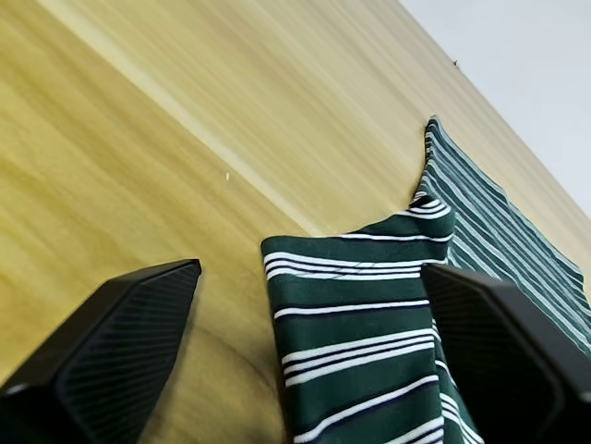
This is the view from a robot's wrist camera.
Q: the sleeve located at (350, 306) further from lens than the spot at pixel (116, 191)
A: Yes.
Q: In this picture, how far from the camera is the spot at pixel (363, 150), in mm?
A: 214 mm.
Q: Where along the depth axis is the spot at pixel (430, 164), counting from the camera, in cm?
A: 26.1 cm.
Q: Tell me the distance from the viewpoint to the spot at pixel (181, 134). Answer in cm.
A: 12.6 cm.
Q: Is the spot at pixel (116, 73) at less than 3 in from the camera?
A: No.
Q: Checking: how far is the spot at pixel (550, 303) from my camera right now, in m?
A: 0.265 m.
